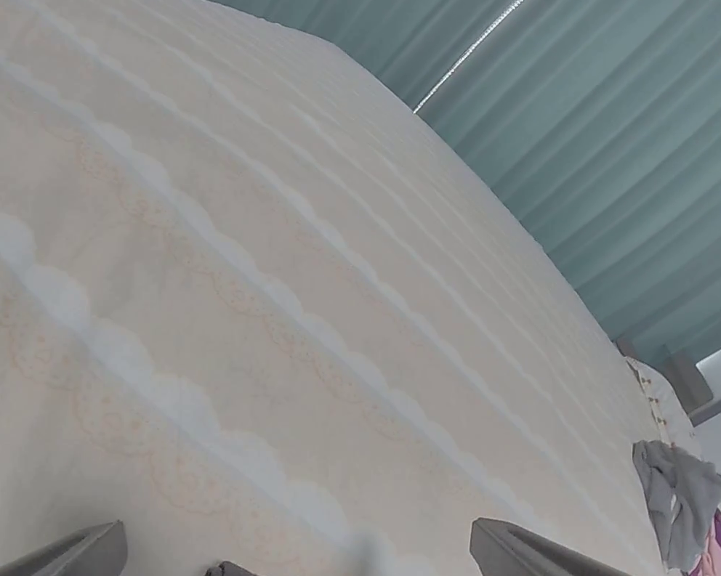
The spot at (263, 224) is at a depth of 20.3 cm.
The front-to-back separation from the spot at (401, 543) back to the spot at (617, 237) is 132.7 cm.
The spot at (501, 143) has a depth from the camera of 144.0 cm.
